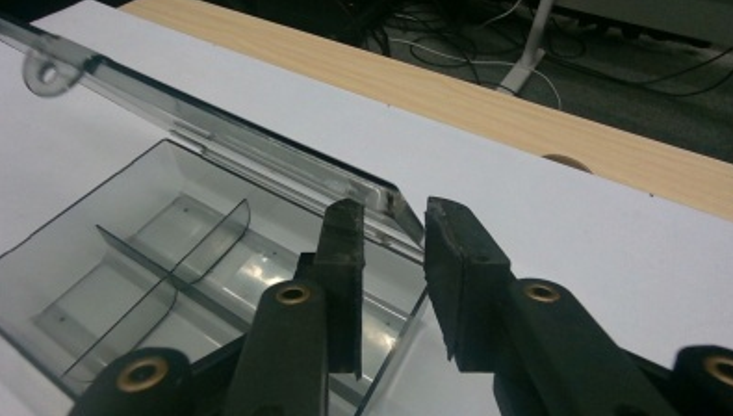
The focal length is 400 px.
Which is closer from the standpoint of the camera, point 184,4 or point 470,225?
point 470,225

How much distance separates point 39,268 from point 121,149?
0.409 feet

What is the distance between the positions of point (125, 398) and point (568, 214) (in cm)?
26.6

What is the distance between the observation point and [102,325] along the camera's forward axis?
0.685 ft

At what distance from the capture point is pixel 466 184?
27.8cm

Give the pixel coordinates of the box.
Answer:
(153,255)

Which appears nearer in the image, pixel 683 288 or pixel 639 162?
pixel 683 288

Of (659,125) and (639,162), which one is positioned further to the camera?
(659,125)

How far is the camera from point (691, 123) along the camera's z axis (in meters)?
1.31

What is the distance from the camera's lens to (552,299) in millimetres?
69

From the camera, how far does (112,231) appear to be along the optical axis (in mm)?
231

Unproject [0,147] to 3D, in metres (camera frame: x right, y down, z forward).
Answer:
(-0.279, -0.046, 0.299)

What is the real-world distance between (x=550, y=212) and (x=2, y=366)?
0.32 metres

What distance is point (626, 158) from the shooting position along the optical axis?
1.079 ft

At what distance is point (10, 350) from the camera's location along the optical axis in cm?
20.1

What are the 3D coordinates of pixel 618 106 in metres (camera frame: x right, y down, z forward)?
(0.846, -0.339, 1.359)

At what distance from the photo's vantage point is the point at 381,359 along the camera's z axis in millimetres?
201

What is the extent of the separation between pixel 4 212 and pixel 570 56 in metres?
1.74
